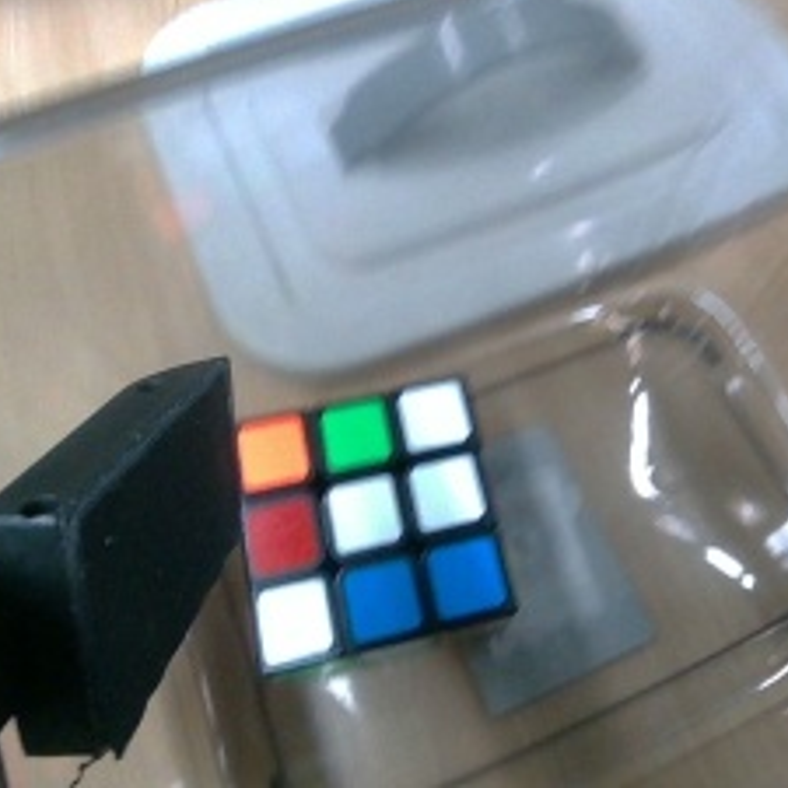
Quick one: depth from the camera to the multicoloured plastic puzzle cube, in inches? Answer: Looks like 6.6 inches.
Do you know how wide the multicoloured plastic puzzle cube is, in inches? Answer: Around 2.1 inches, I'd say.
